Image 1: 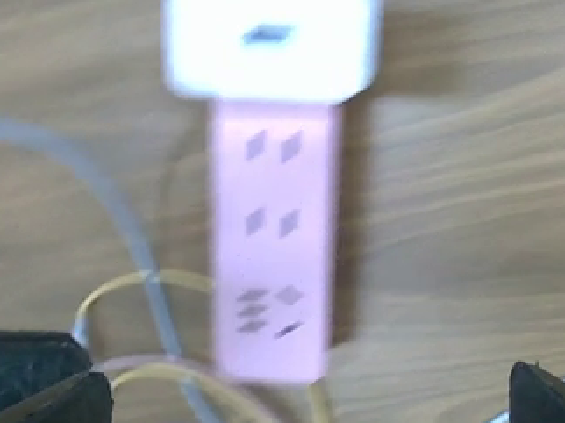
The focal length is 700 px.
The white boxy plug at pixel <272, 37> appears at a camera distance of twenty centimetres.
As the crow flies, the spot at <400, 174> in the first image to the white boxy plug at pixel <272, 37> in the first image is ten centimetres.
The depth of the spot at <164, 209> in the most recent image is thirty-one centimetres.
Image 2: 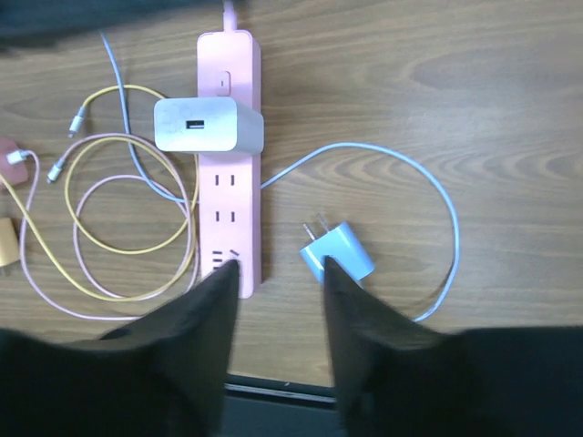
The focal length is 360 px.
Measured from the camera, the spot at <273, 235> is thirty centimetres away.
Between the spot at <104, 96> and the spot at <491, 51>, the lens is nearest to the spot at <491, 51>.
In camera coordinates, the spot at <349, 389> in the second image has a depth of eight centimetres.
